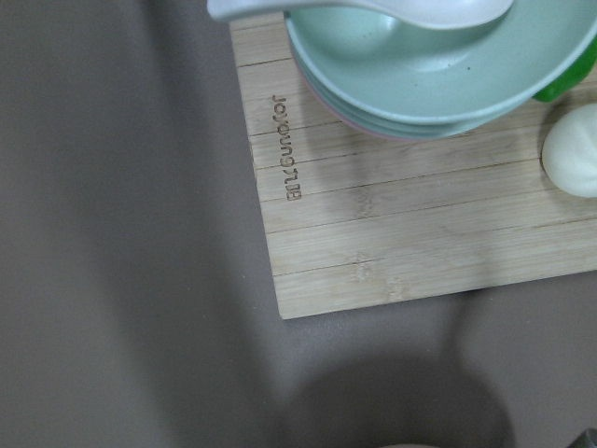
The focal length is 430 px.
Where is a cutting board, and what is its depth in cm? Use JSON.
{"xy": [376, 221], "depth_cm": 29.8}
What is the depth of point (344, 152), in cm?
29.0
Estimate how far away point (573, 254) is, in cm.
30.3
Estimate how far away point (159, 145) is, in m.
0.30
